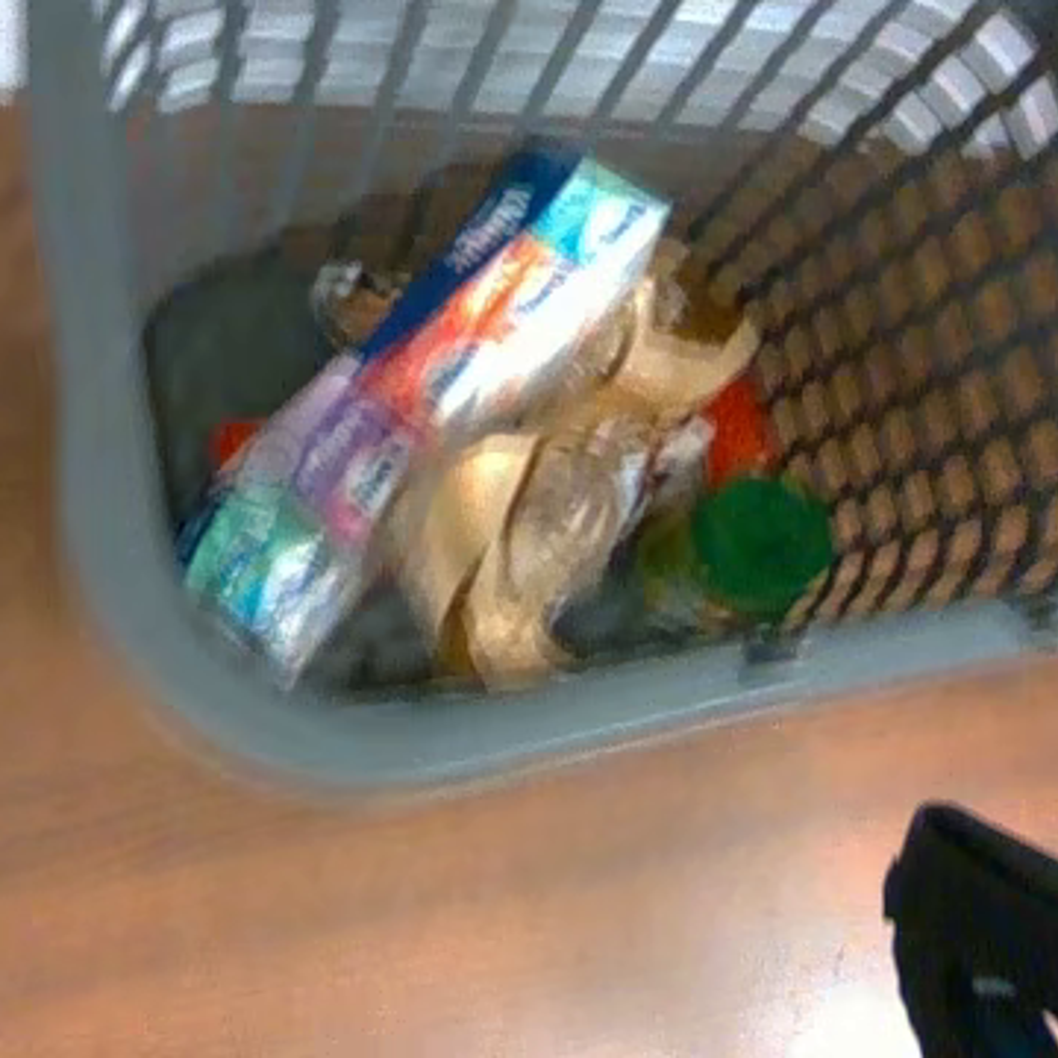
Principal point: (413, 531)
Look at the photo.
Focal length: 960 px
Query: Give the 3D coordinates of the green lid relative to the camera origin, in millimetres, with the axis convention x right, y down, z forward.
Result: (170, -3, 468)
